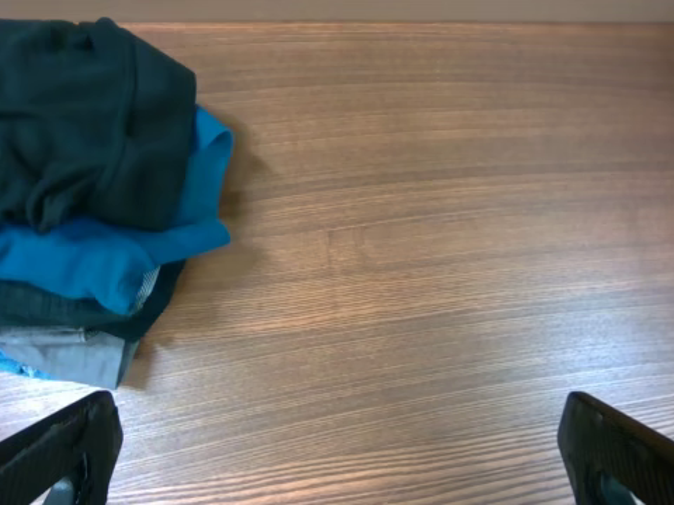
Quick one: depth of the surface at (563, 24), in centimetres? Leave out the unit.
62.5
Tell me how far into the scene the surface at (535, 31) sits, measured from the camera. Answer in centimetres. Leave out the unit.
61.3
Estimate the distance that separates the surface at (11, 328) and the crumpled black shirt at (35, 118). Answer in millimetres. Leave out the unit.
155
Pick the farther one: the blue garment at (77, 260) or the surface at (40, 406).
surface at (40, 406)
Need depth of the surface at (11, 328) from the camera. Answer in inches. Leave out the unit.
13.3
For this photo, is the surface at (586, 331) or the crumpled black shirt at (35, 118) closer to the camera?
crumpled black shirt at (35, 118)
